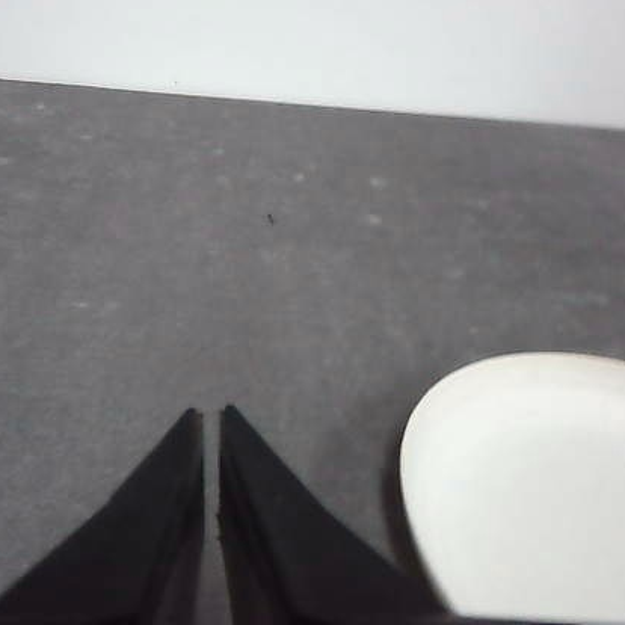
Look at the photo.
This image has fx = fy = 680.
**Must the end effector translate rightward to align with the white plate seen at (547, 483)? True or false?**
True

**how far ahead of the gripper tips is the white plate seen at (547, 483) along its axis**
5.4in

